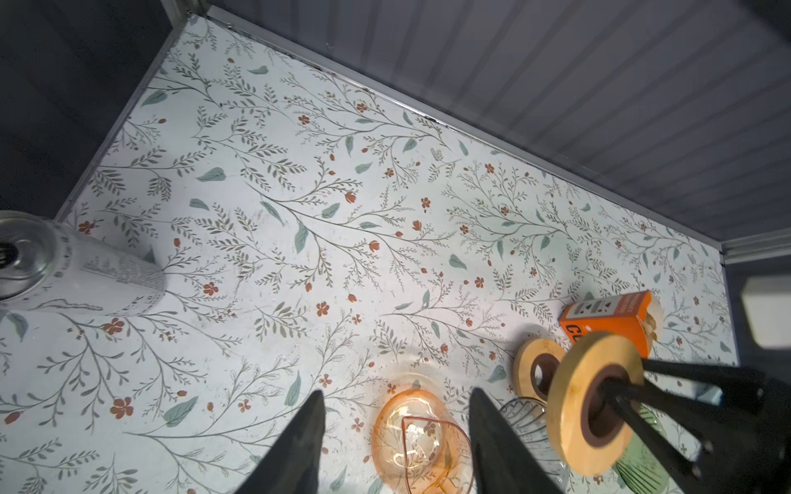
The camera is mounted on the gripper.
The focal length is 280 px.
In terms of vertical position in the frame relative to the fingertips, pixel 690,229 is further up.
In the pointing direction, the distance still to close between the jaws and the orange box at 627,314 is 222 mm.
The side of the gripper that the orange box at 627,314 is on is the right.
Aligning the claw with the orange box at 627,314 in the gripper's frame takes 306 mm to the right and 148 mm down.
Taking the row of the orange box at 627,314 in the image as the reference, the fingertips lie below it.
